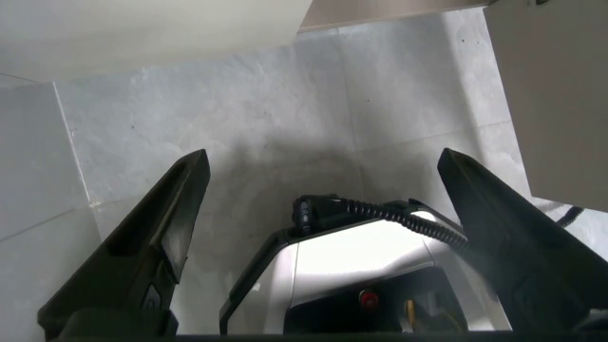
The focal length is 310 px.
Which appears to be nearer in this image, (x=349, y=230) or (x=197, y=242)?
(x=349, y=230)

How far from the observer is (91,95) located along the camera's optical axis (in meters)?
0.607

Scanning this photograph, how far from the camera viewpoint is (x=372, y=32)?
0.674 metres

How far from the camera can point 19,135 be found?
0.483 m

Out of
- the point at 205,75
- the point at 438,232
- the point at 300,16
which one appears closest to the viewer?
the point at 300,16

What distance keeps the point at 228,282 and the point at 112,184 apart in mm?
323

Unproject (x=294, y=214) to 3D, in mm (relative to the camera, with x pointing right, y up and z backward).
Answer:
(-10, -63, -494)

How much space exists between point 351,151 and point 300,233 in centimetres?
29.3

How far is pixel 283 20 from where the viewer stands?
0.411 m

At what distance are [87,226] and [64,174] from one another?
0.113 meters

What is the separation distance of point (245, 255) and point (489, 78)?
70.6 centimetres

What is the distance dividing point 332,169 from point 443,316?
1.165 feet

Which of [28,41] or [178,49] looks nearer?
[28,41]

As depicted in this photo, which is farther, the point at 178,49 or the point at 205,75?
the point at 205,75

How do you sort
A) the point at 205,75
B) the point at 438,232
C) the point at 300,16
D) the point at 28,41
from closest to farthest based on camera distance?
the point at 28,41, the point at 300,16, the point at 438,232, the point at 205,75

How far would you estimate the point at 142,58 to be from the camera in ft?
1.505

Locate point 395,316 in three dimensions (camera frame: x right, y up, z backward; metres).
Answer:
(0.154, -0.230, -0.498)

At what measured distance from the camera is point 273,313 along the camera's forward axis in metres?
0.461

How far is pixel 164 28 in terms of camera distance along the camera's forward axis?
1.184ft

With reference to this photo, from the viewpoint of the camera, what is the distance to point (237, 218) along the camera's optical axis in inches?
27.07

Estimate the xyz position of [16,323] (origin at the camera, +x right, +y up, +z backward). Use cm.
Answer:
(-37.5, -19.8, -41.3)

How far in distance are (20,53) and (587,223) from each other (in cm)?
123.3

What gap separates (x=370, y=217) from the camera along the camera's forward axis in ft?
1.531
